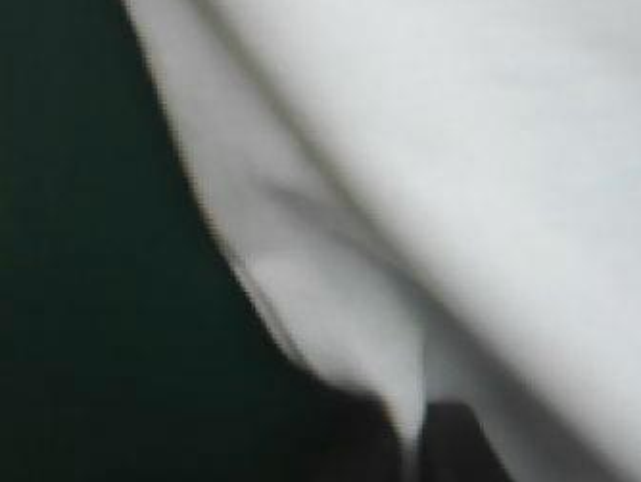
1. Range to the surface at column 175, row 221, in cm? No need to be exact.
roughly 11 cm
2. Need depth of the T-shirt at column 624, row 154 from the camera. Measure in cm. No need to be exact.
roughly 11 cm
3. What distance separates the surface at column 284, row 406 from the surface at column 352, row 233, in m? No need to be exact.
roughly 0.02 m
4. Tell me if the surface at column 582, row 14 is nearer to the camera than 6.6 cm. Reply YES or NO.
NO
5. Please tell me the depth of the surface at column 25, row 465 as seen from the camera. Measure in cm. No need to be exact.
roughly 11 cm
